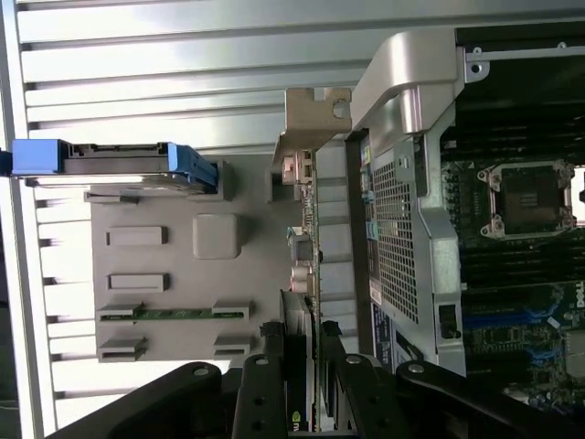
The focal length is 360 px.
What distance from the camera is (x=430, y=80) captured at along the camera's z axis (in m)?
0.20

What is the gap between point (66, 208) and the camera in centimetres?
37.2

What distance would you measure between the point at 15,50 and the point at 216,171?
0.845 feet

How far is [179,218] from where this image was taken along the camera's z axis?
36.3 centimetres

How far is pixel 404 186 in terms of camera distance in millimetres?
241

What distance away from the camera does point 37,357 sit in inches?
14.71

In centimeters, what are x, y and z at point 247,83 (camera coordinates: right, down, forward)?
(-4.6, -14.5, 37.1)

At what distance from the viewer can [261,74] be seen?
371 mm

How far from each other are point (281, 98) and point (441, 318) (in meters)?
0.27

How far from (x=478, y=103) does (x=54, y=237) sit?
1.461ft

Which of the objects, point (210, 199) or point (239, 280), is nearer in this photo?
point (210, 199)

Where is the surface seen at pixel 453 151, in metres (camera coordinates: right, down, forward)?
(0.160, -0.072, 0.353)

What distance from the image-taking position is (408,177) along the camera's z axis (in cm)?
22.0

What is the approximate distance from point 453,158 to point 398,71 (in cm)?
17.8

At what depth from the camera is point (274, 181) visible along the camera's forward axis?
338 mm

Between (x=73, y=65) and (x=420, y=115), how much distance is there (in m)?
0.36

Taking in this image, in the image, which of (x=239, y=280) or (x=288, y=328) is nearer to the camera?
(x=288, y=328)

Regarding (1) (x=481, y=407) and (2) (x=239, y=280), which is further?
(2) (x=239, y=280)

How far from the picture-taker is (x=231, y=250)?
226 millimetres

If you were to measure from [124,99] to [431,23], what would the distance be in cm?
33.1

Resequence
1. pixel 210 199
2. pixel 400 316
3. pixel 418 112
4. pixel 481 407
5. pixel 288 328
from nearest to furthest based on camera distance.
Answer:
pixel 481 407 < pixel 288 328 < pixel 418 112 < pixel 400 316 < pixel 210 199

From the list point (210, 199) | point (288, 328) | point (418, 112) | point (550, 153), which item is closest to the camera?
point (288, 328)

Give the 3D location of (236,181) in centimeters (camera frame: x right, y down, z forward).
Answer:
(-5.6, -4.3, 36.6)
